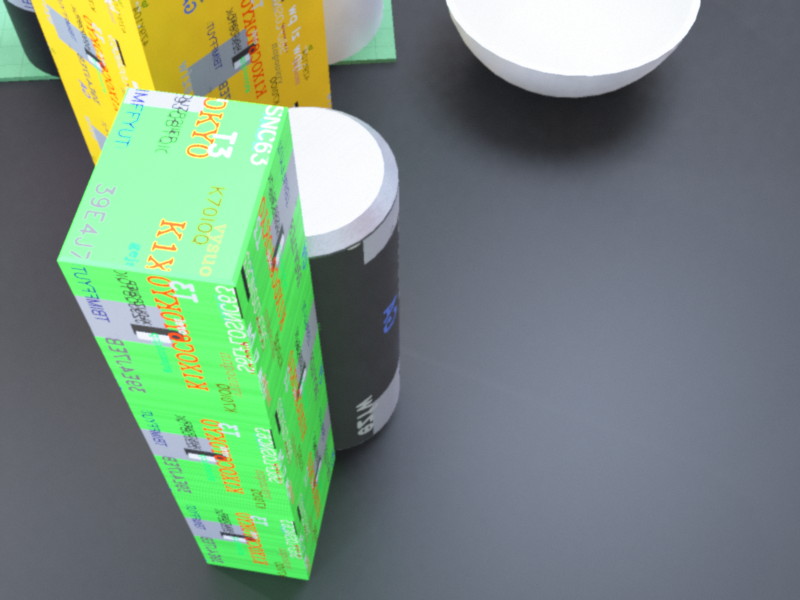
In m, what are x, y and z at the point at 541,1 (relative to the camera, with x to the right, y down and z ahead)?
(0.068, -0.144, 0.509)

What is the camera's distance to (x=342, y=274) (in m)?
0.290

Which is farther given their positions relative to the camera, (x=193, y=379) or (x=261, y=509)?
(x=261, y=509)

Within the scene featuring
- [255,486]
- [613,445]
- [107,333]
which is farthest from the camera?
[613,445]

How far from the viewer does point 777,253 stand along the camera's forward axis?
1.432ft

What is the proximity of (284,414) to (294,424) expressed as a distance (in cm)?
1.8

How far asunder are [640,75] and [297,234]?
0.799ft

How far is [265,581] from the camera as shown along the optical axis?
14.34 inches

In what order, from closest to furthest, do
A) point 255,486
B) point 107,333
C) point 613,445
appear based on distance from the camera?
point 107,333, point 255,486, point 613,445

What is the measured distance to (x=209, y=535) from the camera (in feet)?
1.114

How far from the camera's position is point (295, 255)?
25.9cm

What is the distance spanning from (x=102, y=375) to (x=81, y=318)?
0.028 m

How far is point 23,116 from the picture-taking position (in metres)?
0.477

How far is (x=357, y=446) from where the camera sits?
0.391 m

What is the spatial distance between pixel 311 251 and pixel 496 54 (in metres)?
0.196

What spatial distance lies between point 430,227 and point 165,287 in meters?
0.244

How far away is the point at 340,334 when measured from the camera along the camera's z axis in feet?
1.038

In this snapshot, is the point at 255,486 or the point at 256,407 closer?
the point at 256,407

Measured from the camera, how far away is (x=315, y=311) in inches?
11.81

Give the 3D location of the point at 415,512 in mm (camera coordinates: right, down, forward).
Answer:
(6, 76, 377)

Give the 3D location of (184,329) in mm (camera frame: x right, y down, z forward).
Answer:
(-45, 6, 222)

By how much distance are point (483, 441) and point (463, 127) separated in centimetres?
15.3
